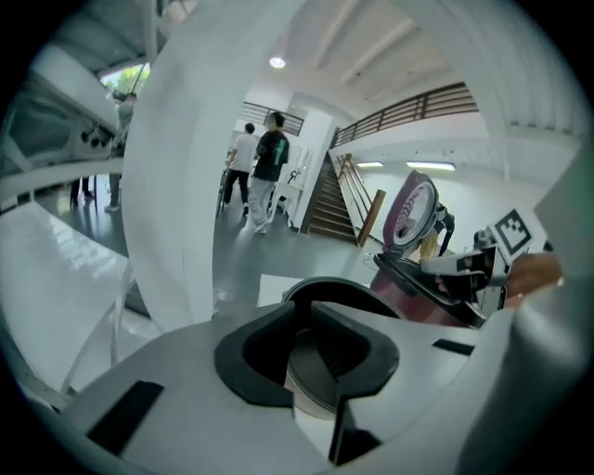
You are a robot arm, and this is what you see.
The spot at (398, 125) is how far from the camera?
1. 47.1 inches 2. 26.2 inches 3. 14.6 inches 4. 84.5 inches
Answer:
4. 84.5 inches
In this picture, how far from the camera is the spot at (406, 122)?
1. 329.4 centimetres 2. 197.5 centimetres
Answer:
2. 197.5 centimetres
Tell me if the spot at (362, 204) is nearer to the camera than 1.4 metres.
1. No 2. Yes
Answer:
1. No
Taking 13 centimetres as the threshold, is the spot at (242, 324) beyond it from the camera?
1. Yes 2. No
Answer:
2. No
